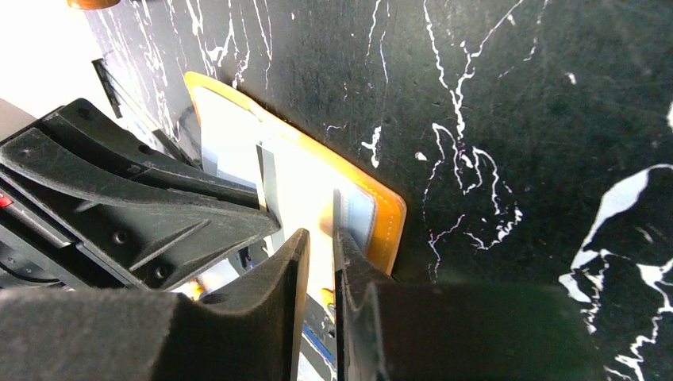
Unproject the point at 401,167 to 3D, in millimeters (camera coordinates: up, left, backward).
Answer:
(9, -21, -112)

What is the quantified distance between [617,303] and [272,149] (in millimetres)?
136

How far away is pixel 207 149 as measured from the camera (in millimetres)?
212

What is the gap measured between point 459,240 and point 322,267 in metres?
0.09

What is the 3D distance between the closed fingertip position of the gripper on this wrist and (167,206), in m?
0.08

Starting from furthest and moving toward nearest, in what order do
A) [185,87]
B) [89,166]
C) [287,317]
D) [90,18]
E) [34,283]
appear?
[90,18]
[185,87]
[34,283]
[89,166]
[287,317]

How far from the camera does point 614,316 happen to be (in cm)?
7.9

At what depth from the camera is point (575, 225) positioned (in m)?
0.08

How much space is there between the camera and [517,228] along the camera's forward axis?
89 millimetres

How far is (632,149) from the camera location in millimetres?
63

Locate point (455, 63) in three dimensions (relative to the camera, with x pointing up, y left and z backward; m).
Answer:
(0.031, -0.028, -0.082)

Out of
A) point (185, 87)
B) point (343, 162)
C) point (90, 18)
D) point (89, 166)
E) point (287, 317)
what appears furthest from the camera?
point (90, 18)

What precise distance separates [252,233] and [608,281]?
6.01 inches

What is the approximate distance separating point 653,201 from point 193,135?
0.29 metres

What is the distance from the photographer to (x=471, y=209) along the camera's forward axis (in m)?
0.10

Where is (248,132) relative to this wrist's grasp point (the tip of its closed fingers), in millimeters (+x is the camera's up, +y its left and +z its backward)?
(48, 37, -24)

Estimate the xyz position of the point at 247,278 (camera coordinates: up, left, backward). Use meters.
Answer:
(-0.022, 0.023, -0.090)

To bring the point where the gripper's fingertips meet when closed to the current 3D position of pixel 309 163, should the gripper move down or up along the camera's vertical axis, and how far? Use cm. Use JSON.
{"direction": "up", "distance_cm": 3.0}

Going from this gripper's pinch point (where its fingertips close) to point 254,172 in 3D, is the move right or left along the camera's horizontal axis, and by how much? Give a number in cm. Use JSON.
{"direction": "left", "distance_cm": 3.7}

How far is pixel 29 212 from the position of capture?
152mm

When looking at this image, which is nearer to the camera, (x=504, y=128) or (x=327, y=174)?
(x=504, y=128)

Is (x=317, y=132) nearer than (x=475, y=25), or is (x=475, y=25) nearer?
(x=475, y=25)

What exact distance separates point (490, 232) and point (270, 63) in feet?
0.36

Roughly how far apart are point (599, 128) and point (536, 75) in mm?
16

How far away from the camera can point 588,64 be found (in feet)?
0.20

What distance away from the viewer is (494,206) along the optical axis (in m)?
0.09

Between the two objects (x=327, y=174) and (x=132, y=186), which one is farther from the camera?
(x=132, y=186)
